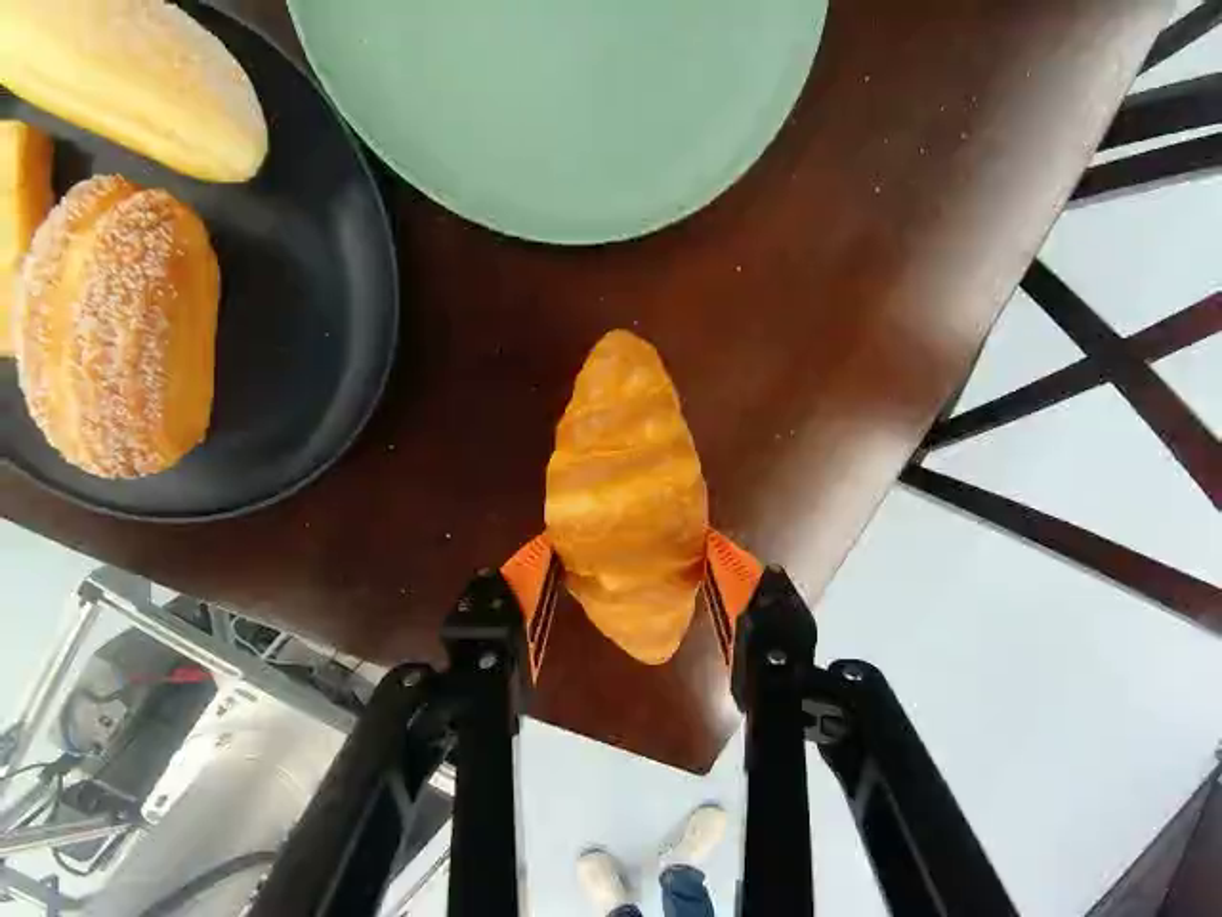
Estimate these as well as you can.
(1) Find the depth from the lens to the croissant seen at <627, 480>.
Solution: About 15.9 cm
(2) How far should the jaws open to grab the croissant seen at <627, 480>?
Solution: About 5.8 cm
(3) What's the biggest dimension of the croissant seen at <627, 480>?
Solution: About 12.4 cm
